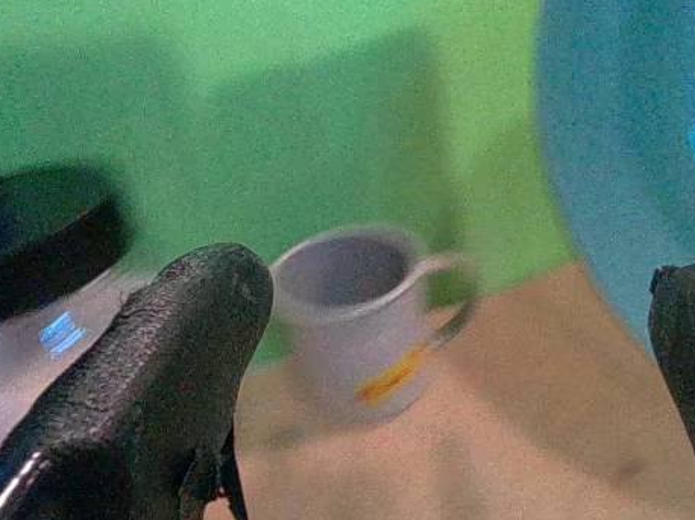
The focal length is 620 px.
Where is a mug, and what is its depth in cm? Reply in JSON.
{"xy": [346, 343], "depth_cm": 32.3}
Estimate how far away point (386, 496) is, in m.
0.311
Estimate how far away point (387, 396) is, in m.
0.347
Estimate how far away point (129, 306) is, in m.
0.080
